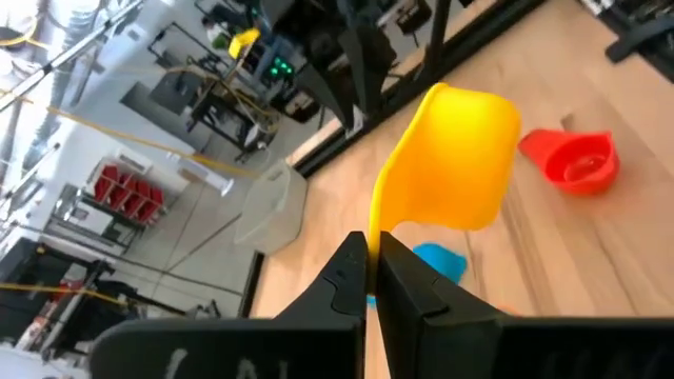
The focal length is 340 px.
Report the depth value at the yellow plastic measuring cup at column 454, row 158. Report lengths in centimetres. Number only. 12.7
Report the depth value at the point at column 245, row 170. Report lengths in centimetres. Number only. 461.0
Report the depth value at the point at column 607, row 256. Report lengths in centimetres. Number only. 28.3
